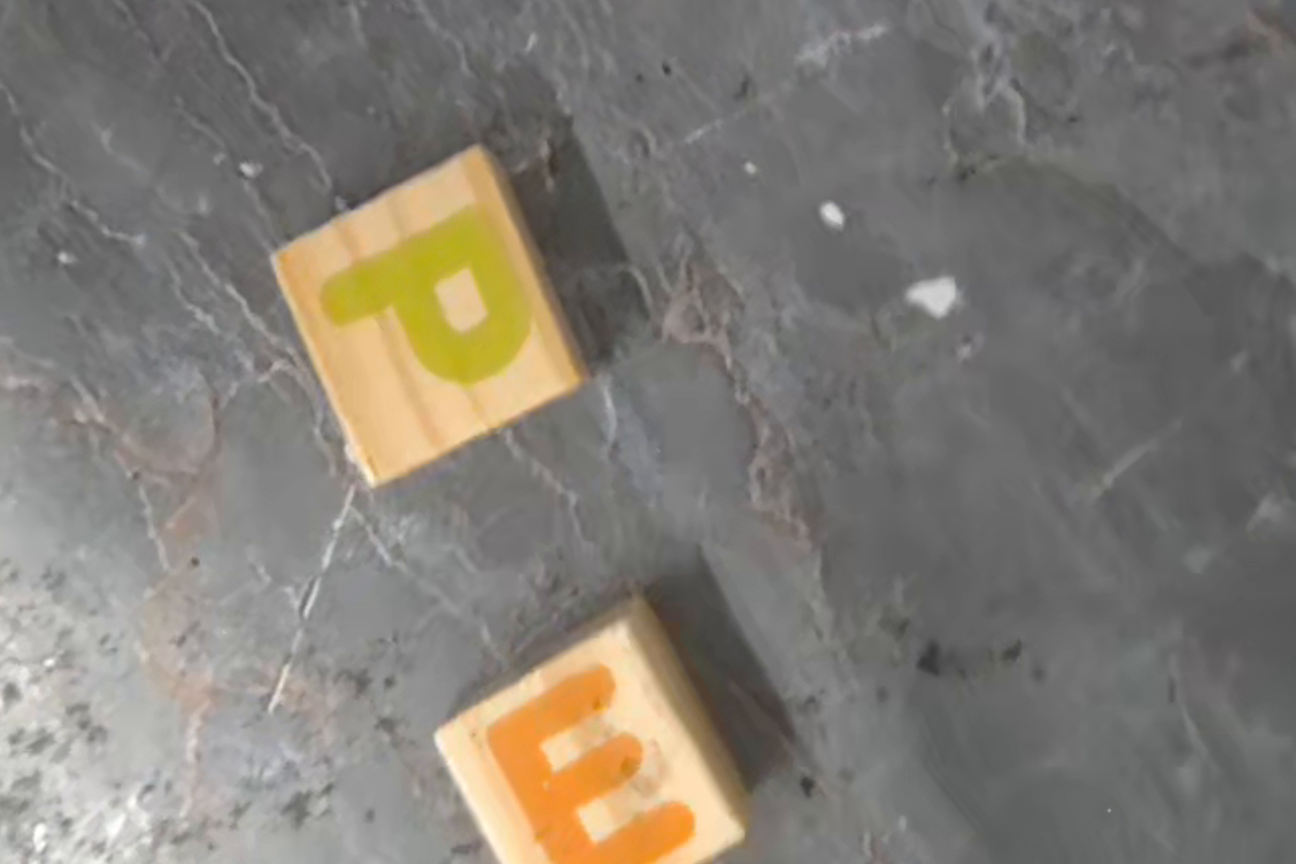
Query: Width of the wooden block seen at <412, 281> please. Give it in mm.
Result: 30 millimetres.
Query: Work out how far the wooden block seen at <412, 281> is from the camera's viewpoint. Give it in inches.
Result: 6.4 inches.
